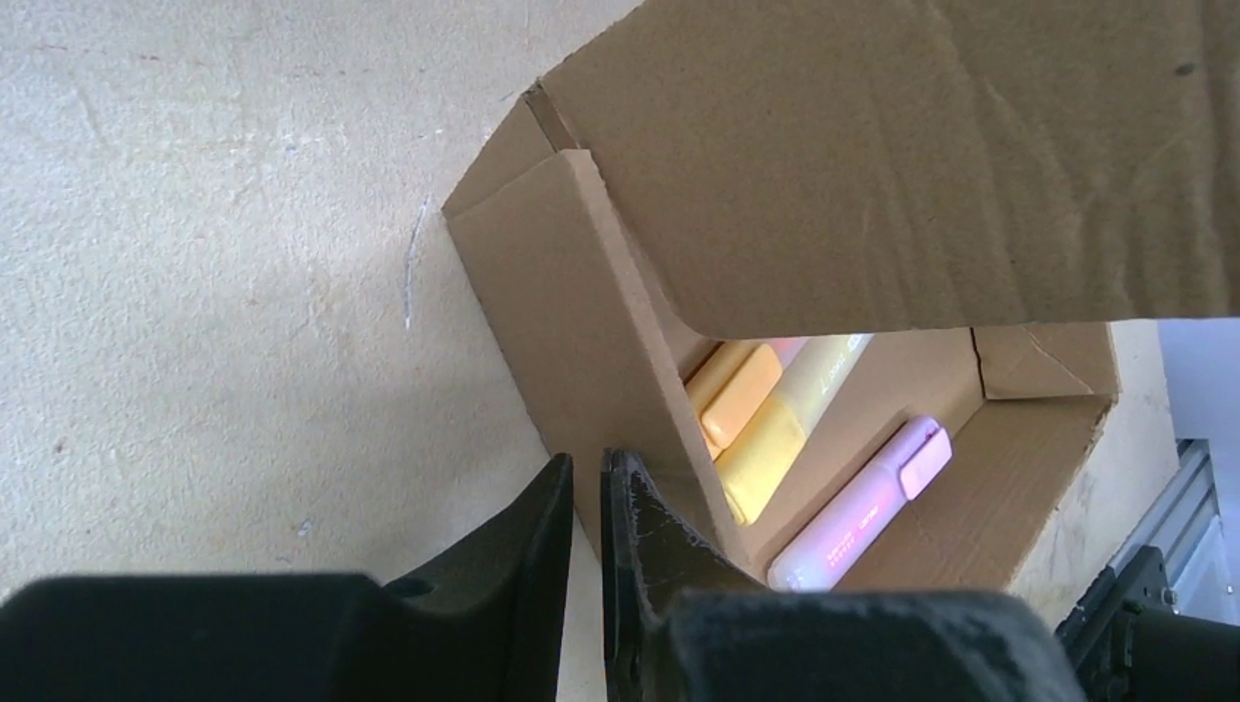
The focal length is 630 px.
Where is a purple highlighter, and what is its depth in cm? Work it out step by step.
Pixel: (910, 459)
Edge pixels: (841, 492), (881, 530)
Span in the image = √((881 - 841)² + (530 - 492)²) = 55 px
True span ≈ 2.3 cm
Distance from the camera = focal length × true span / span in the image = 630 × 2.3 / 55 = 26.3 cm
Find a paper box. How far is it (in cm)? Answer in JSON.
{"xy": [785, 168], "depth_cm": 10.1}
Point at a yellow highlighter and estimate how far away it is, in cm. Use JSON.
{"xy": [755, 461], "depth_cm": 20.4}
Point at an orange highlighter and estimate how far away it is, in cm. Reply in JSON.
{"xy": [737, 376], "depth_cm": 20.4}
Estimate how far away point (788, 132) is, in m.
0.10
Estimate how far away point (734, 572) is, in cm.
7.6
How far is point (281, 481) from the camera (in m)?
0.14
